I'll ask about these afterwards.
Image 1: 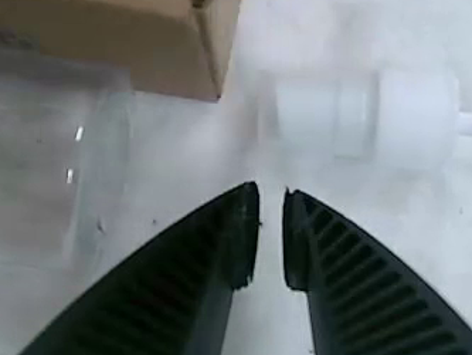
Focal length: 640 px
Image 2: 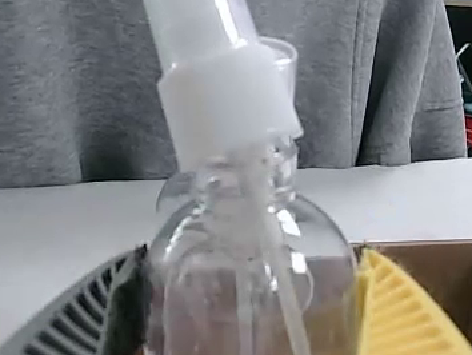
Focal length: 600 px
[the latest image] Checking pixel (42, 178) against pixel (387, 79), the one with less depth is pixel (42, 178).
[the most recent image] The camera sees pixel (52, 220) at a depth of 346 mm.
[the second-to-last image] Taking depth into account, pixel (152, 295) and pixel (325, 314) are 28 mm apart.
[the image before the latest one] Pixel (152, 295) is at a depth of 108 mm.
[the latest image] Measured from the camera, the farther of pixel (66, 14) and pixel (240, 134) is pixel (66, 14).
